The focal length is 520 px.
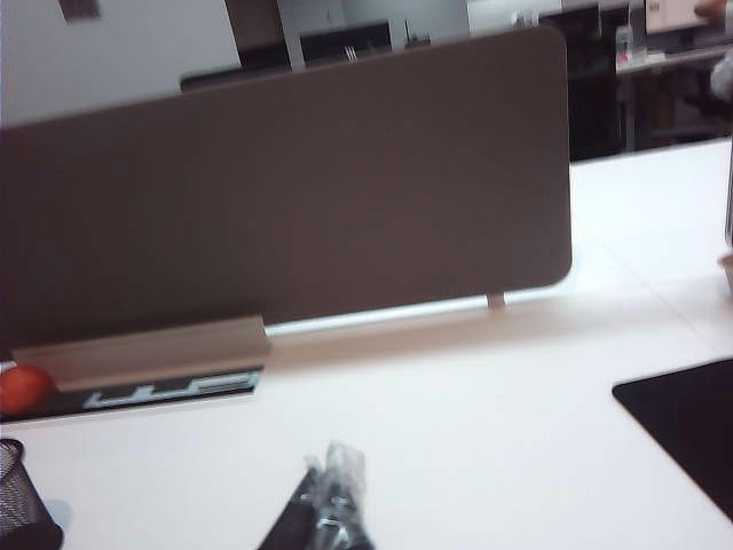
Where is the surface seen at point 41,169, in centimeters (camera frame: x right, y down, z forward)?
(-41.5, -13.1, 65.5)

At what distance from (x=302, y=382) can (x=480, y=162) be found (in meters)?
0.35

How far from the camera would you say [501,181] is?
65.7cm

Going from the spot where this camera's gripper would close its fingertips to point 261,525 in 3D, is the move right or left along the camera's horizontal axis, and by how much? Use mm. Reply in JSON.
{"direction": "left", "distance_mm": 86}

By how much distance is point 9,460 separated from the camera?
0.44 m

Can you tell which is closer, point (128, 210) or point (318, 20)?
point (128, 210)

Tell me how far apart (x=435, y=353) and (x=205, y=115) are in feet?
1.32

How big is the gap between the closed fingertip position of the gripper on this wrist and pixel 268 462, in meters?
0.46

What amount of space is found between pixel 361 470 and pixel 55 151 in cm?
53.0

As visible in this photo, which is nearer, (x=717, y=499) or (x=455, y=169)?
(x=717, y=499)

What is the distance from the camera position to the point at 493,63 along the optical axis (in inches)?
23.56

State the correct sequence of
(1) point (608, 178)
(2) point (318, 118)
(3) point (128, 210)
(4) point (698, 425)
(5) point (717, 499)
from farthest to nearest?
(1) point (608, 178) > (3) point (128, 210) > (2) point (318, 118) > (4) point (698, 425) > (5) point (717, 499)

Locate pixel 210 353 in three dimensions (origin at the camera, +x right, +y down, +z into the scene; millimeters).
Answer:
(-227, 111, 726)

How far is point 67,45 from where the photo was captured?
2.48 m

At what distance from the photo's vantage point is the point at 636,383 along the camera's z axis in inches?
21.06

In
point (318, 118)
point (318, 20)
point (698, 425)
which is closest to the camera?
point (698, 425)

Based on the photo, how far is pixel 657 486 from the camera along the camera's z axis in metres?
0.41

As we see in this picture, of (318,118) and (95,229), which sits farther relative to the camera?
(95,229)

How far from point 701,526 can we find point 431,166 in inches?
17.69

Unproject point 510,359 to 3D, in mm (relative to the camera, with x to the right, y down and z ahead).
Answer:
(162, 102, 617)

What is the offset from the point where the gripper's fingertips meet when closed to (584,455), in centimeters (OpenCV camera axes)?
(19.4, 12.2, 36.2)

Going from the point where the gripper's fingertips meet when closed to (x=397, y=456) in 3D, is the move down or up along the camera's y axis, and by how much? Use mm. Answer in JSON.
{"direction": "down", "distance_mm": 137}

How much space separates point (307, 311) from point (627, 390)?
0.41m

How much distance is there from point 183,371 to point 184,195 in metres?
0.24

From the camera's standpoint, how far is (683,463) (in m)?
0.43

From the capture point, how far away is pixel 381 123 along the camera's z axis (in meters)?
0.63

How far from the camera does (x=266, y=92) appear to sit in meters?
0.61
